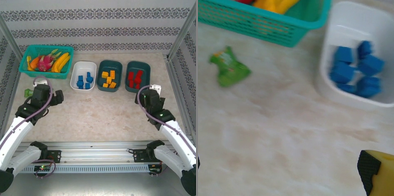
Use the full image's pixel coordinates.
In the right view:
| the white tub at [325, 86] ahead of fingertips along the approach axis | 21.2 centimetres |
| left or right from the gripper to the white tub at [325, 86] | right |
